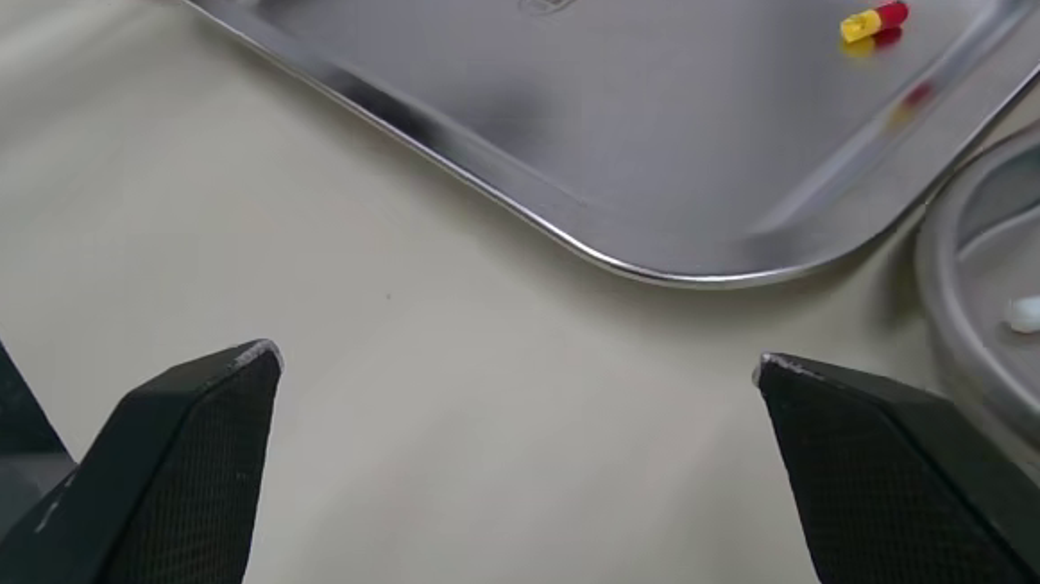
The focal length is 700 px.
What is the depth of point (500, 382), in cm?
17.3
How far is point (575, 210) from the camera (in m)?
0.173
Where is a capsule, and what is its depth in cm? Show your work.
Location: (886, 15)
Endpoints: (842, 30), (908, 9)
Span in pixels = √((908 - 842)² + (30 - 9)²) = 69 px
Physical span ≈ 2.1 cm
Depth = focal length × physical span / span in pixels = 700 × 2.1 / 69 = 21.3 cm
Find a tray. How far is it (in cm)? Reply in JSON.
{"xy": [620, 60], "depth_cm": 23.7}
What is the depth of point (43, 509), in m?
0.060
